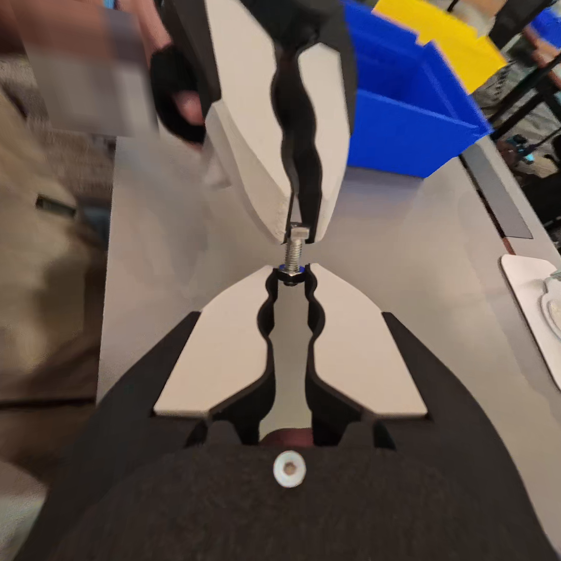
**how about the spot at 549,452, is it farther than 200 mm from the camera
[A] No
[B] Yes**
B

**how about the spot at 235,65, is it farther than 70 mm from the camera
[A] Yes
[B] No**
A

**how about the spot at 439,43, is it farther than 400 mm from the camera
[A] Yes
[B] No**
A

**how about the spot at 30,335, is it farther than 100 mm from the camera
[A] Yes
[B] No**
A

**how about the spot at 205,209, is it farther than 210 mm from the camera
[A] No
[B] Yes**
B

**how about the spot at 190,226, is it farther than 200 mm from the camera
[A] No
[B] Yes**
B

